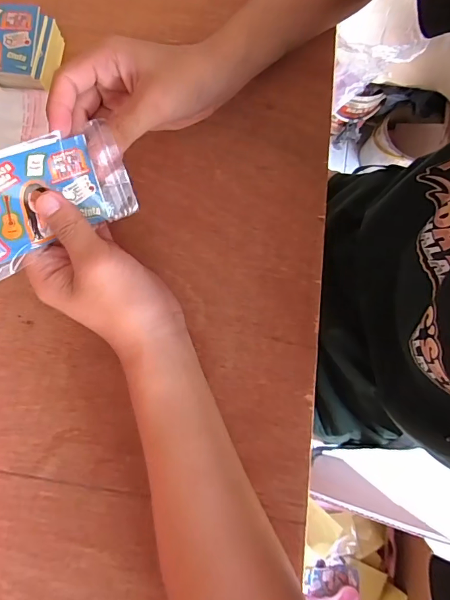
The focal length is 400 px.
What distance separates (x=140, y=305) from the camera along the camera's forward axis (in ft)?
0.79

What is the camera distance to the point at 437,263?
12.88 inches

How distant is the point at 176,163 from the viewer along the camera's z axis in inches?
12.60

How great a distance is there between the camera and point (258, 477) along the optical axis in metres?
0.31

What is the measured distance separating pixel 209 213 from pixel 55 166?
0.421ft

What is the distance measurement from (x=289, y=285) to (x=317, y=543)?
65.0cm

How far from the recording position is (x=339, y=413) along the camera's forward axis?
0.51 meters

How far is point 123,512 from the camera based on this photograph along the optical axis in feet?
0.97

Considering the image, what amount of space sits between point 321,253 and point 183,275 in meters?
0.11

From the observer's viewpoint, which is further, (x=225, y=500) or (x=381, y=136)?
(x=381, y=136)

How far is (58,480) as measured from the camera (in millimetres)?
294

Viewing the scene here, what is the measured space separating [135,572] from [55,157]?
273mm

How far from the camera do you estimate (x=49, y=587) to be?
0.29 metres

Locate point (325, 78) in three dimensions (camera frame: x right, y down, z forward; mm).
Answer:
(93, -207, 346)

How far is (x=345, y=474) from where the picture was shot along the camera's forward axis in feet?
3.16

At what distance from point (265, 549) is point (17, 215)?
24.1 cm

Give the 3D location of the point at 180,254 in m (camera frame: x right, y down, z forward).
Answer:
(-0.037, -0.039, 0.314)

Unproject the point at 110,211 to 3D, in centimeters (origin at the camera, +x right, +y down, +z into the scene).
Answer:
(-8.1, -6.4, 26.7)

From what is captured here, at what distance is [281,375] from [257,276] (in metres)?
0.07

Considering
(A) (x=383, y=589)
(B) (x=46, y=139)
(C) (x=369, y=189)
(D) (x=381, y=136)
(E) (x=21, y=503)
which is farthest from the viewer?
(D) (x=381, y=136)

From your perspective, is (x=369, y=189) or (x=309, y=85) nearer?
(x=309, y=85)

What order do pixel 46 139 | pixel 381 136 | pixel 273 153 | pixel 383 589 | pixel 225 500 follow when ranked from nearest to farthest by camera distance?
pixel 46 139
pixel 225 500
pixel 273 153
pixel 383 589
pixel 381 136

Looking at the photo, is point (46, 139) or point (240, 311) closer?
point (46, 139)
